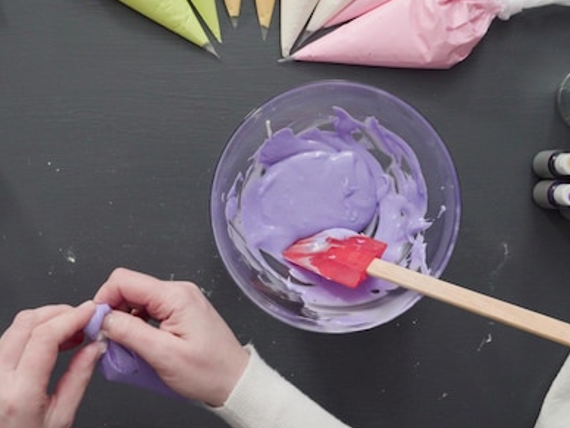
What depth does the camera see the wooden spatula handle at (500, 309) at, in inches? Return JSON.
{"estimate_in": 25.3}
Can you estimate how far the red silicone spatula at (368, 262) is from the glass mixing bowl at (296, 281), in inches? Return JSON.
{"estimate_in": 3.6}
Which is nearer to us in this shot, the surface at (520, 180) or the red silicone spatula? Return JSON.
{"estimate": "red silicone spatula"}
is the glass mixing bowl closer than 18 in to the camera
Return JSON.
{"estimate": false}
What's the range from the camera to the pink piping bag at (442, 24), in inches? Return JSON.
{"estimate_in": 30.1}
